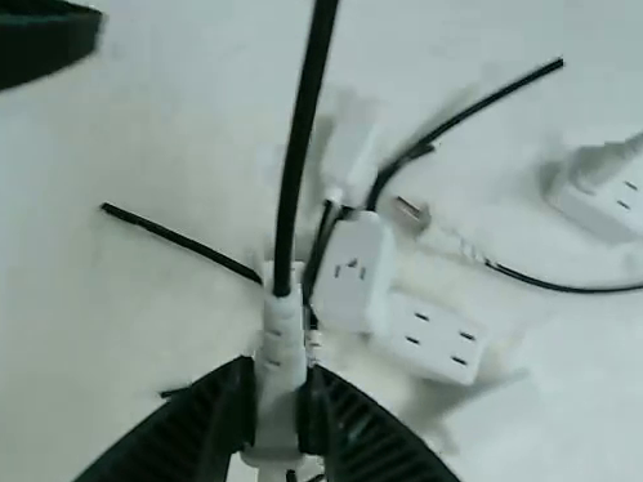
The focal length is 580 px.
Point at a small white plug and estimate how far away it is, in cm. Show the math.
Location: (351, 155)
Endpoints: (327, 142), (378, 160)
Span in the image = √((378 - 327)² + (160 - 142)²) = 54 px
Physical span ≈ 2.8 cm
Depth = focal length · physical span / span in the image = 580 · 2.8 / 54 = 30.1 cm
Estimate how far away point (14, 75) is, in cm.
13.3
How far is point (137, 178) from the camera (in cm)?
29.0
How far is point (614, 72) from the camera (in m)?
0.342
